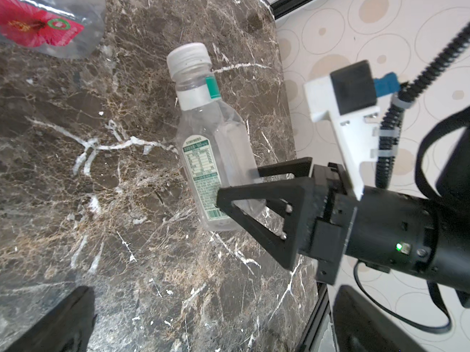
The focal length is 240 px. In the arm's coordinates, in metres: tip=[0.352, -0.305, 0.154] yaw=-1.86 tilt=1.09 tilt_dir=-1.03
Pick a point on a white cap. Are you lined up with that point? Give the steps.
White cap: pixel (190, 55)
Going straight down, the gripper lands at: (58, 268)
Error right in the image ≈ 0.052 m
Error up in the image ≈ 0.164 m
Image right, in the arm's axes = (cos(yaw), sin(yaw)) = (cos(-1.86), sin(-1.86)) = (-0.285, -0.958)
Image up, in the arm's axes = (-sin(yaw), cos(yaw)) = (0.958, -0.285)
Move = error right × image right + error up × image up = 0.052 × (-0.285, -0.958) + 0.164 × (0.958, -0.285) = (0.142, -0.097) m
Goal = tip + move = (0.352, -0.305) + (0.142, -0.097) = (0.494, -0.402) m
Distance to move = √(0.142² + (-0.097)²) = 0.172 m
Lined up (within 0.02 m)? 0.172 ≥ 0.02, so no
